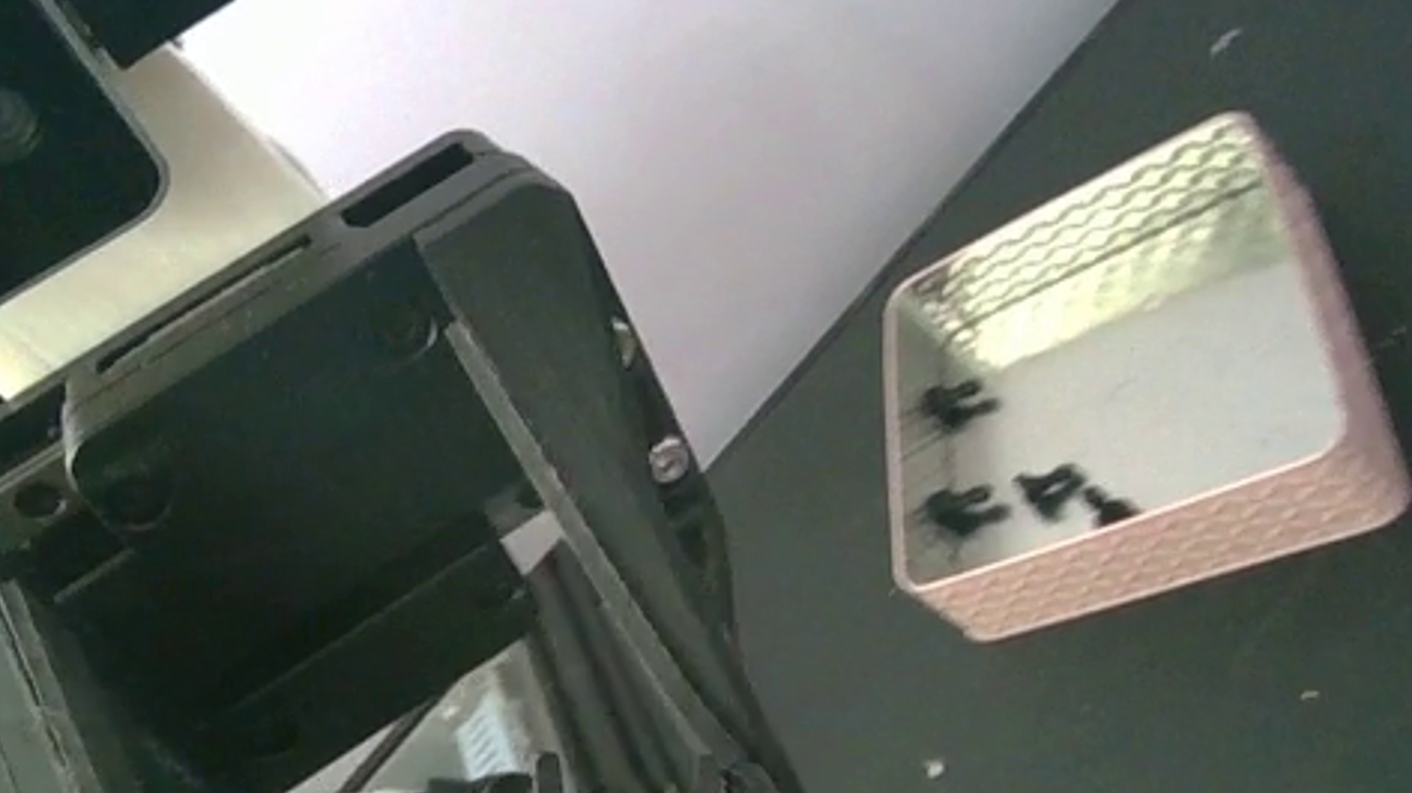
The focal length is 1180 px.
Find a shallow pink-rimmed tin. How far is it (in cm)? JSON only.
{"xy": [1159, 342], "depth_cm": 49.4}
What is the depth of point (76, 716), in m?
0.122
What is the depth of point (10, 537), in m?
0.142
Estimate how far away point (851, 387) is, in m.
0.632
